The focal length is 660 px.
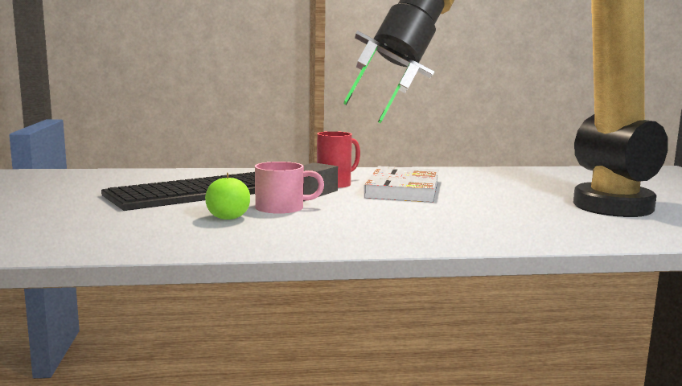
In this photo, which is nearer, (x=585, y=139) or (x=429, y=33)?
(x=429, y=33)

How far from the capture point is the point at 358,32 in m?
0.968

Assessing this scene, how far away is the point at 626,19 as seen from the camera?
42.96 inches

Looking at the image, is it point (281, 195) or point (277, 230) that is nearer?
point (277, 230)

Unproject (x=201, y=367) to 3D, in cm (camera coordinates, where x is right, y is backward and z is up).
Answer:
(-49.5, -233.7, -61.8)

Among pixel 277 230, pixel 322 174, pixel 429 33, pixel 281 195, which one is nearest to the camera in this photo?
pixel 429 33

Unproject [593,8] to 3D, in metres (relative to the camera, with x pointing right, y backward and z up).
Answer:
(0.431, -1.123, 0.315)

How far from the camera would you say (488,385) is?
2.248 meters

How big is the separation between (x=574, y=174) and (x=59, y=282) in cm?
114.5

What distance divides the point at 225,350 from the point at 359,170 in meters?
1.234

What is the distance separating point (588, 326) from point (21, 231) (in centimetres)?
234.6

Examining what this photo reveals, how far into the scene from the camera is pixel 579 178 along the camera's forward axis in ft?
4.857

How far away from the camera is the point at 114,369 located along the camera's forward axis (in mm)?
2308

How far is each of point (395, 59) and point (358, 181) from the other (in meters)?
0.468

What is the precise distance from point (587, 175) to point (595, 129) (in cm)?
35.2

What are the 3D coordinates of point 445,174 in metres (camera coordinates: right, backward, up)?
(0.238, -1.505, 0.043)

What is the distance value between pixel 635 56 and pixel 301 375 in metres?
1.593

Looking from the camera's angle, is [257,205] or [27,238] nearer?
[27,238]

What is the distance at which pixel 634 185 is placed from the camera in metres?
1.178

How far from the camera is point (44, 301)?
7.147 feet

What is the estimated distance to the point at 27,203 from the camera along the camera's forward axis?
1178 millimetres

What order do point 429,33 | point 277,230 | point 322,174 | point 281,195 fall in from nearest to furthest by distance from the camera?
point 429,33 < point 277,230 < point 281,195 < point 322,174

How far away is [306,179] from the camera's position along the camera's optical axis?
122.5 cm
